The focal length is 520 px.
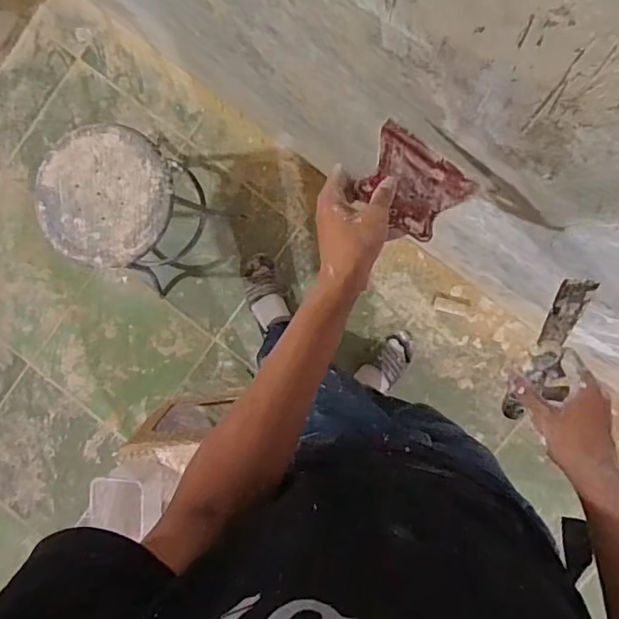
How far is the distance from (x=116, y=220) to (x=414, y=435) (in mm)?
750

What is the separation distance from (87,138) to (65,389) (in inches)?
35.63

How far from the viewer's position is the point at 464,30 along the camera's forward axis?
1.275ft

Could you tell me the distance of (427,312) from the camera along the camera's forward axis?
149.6 cm

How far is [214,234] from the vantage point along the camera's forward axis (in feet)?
4.856

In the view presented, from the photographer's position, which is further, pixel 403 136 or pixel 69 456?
pixel 69 456

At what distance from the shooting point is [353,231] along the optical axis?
49.8 cm

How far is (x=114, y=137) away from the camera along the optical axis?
1037mm

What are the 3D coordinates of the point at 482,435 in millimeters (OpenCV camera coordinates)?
(497, 362, 1527)

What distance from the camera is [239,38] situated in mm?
809

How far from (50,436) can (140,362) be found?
40.5cm

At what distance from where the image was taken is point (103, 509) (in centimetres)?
108.2

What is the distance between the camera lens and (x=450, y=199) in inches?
22.69

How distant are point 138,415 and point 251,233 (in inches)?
26.47

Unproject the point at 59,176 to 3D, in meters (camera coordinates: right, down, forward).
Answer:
(-0.504, -0.267, 1.041)

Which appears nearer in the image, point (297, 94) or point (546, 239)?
point (546, 239)

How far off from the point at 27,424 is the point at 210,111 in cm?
115.2

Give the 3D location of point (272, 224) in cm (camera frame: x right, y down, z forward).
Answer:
(-10.6, -24.4, 150.3)

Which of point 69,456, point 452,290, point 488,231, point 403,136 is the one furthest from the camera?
point 69,456

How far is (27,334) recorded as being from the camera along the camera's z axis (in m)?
1.640

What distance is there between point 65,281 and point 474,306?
121.9 centimetres

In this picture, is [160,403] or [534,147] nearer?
[534,147]

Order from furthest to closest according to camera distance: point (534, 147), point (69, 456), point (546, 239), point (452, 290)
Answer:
point (69, 456)
point (452, 290)
point (546, 239)
point (534, 147)
